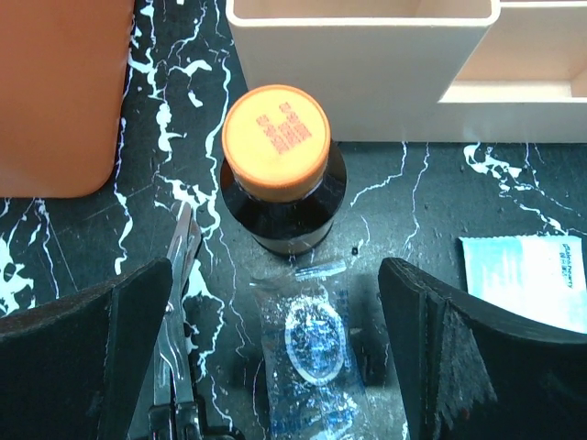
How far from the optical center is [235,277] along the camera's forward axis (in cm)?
18.4

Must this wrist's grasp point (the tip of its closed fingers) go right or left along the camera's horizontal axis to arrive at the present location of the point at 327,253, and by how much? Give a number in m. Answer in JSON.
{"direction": "right", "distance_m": 0.025}

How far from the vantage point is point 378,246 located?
184 mm

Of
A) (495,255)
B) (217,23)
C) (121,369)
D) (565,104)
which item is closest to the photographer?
(121,369)

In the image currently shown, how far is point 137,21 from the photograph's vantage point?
21.4 cm

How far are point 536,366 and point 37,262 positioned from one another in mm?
218

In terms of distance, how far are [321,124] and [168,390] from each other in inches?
5.81

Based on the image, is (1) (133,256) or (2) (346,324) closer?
(2) (346,324)

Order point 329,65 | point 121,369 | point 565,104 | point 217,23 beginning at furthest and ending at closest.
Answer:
point 217,23
point 565,104
point 329,65
point 121,369

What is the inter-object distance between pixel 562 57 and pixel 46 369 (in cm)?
22.6

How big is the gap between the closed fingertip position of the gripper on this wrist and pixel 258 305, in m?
0.032

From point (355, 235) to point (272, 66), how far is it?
9.2 centimetres

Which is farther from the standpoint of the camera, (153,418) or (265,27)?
(153,418)

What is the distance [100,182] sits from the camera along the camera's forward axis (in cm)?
18.8

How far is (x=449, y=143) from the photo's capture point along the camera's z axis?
0.194 m

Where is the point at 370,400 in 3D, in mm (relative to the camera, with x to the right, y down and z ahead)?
(36, 84, 170)

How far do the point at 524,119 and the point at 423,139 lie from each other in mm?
46

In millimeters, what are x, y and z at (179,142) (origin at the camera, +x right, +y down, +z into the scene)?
(-63, -45, 199)

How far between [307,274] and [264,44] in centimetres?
10.4

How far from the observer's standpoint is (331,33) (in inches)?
4.46

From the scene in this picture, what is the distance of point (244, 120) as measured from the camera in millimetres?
94

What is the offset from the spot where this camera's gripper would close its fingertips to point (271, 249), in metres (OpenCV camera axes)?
(-0.003, -0.004, 0.024)

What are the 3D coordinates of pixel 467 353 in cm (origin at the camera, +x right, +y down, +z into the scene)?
(3.8, 2.8, 7.8)

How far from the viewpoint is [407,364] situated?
11.5 cm

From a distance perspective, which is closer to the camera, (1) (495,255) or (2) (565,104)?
(2) (565,104)

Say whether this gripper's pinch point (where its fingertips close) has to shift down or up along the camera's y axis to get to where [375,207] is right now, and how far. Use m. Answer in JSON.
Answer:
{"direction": "up", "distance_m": 0.025}

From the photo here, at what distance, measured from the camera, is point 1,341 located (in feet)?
0.199
